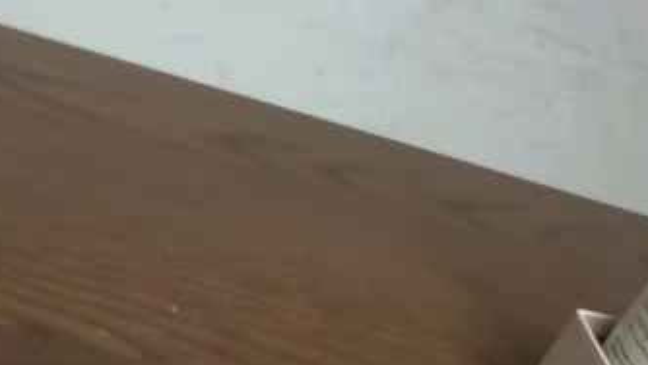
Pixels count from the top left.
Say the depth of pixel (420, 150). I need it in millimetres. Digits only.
633
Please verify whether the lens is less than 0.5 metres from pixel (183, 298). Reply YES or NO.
YES.
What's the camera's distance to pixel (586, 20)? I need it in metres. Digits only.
0.572
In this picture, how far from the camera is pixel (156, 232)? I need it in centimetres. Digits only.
39.6
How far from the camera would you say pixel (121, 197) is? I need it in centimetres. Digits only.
41.5
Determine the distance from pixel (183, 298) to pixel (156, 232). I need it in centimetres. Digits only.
6.2
